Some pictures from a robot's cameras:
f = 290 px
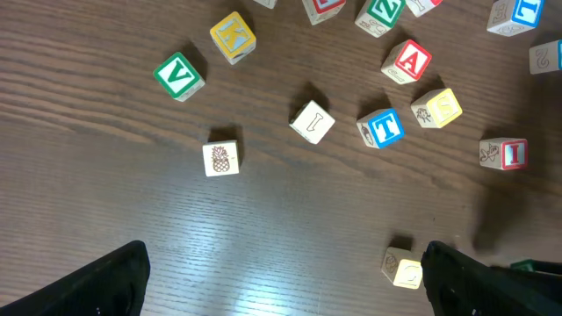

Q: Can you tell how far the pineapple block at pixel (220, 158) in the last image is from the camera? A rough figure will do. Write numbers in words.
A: twenty-six centimetres
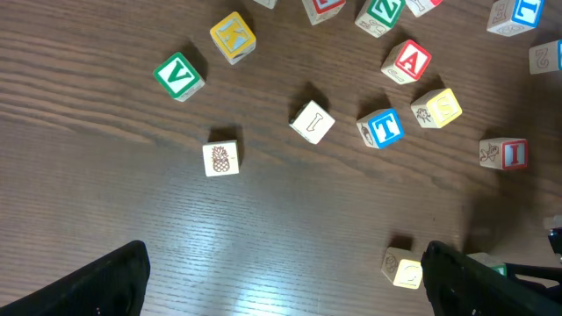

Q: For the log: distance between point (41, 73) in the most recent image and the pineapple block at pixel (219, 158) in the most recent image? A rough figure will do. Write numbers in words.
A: eighteen centimetres
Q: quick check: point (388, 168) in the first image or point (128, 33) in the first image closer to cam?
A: point (128, 33) in the first image
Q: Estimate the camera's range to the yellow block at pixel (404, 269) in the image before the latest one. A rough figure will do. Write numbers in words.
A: thirty centimetres
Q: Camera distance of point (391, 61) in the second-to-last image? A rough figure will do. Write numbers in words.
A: twenty-eight centimetres
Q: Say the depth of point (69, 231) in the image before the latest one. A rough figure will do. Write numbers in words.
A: twenty-eight centimetres
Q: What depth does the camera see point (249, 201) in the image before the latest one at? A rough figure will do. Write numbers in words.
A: thirty centimetres
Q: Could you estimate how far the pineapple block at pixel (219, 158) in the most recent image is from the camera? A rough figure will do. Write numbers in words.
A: twenty-six centimetres
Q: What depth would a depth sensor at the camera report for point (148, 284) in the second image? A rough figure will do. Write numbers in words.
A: thirty centimetres
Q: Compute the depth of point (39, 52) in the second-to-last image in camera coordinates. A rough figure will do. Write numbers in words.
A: twenty-six centimetres
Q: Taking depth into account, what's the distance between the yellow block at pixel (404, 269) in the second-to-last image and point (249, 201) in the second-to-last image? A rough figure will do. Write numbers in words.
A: eighteen centimetres
